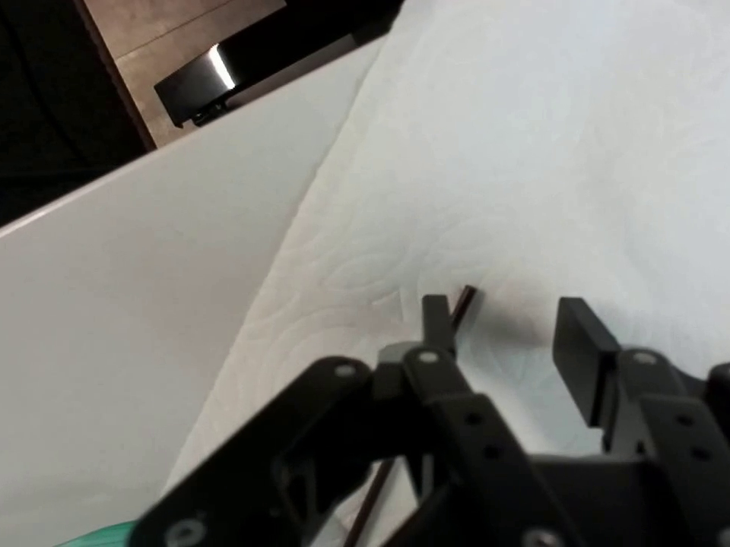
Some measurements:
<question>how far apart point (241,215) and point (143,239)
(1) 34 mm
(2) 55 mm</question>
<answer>1</answer>
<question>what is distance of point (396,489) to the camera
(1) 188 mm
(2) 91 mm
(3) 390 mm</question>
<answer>1</answer>
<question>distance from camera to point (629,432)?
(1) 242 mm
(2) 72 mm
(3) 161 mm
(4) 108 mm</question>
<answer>4</answer>
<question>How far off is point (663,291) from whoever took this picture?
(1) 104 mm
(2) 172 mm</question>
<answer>2</answer>
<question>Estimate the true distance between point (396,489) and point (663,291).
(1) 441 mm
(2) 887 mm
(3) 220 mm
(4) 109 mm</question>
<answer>4</answer>
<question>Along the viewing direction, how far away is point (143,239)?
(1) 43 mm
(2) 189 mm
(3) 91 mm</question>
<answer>2</answer>
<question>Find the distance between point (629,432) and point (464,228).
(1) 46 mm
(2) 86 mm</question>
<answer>2</answer>
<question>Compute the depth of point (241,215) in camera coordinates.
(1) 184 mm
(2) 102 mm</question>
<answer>1</answer>
